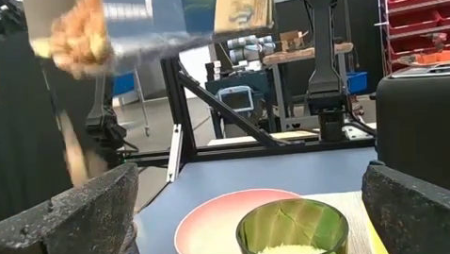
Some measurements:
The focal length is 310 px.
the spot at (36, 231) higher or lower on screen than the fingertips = lower
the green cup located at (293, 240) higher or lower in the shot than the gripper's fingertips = lower
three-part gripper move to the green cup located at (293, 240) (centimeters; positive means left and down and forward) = [-6, +15, +13]
